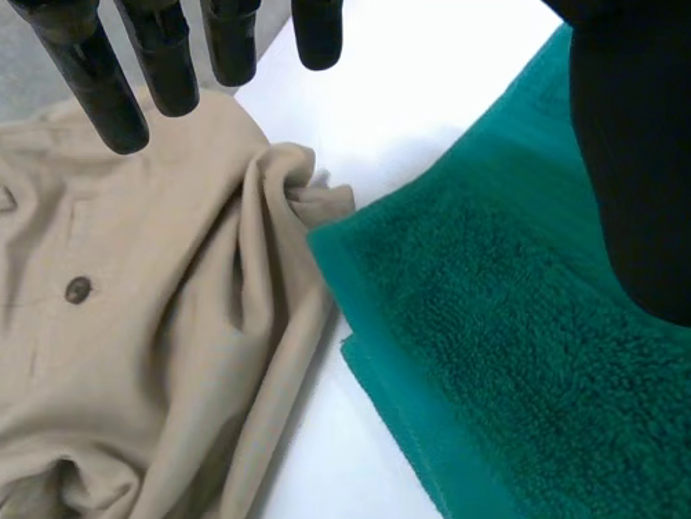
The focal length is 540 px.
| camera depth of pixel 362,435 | 7.3 in |
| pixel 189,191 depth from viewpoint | 10.9 in |
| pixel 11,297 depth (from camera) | 12.3 in |
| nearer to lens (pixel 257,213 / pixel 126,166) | Pixel 257,213 |
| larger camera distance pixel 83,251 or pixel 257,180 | Pixel 83,251 |
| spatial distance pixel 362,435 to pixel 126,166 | 9.0 in |
